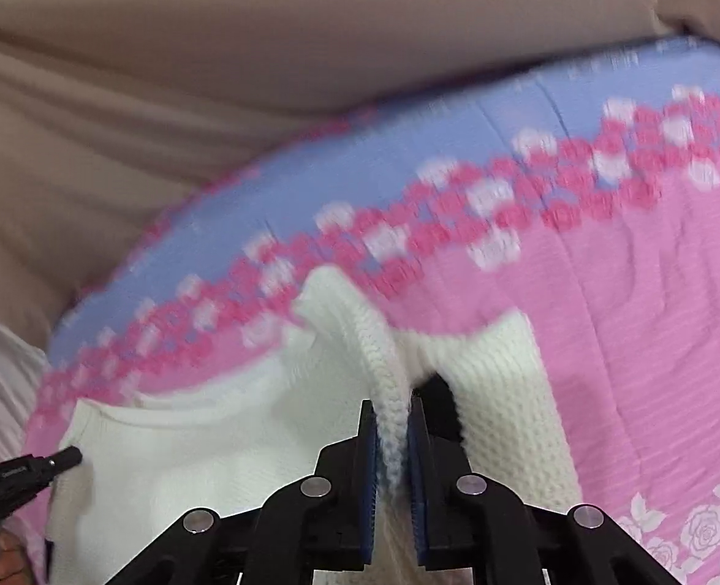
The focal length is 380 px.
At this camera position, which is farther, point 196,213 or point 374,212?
point 196,213

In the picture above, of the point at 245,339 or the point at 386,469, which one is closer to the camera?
the point at 386,469

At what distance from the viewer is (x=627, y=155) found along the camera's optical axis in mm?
233

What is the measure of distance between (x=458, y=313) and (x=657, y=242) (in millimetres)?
142

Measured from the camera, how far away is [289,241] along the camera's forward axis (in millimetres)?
358

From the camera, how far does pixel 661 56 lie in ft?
0.872

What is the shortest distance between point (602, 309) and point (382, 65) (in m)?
0.351

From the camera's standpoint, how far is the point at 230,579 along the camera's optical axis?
0.060 m

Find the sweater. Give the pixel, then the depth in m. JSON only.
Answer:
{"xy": [192, 459], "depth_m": 0.235}

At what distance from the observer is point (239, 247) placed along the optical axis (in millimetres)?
396

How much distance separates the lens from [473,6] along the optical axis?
0.284 m

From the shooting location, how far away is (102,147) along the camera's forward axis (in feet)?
1.514

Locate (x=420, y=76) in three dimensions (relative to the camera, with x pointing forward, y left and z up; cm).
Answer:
(39.6, -6.7, 25.7)

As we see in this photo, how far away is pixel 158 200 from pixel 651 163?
0.683 metres

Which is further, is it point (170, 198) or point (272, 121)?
point (170, 198)

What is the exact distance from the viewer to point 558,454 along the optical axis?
0.124m

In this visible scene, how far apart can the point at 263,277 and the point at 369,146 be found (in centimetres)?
18.4

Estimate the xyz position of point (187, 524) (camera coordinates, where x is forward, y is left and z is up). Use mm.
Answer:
(63, 37, -47)
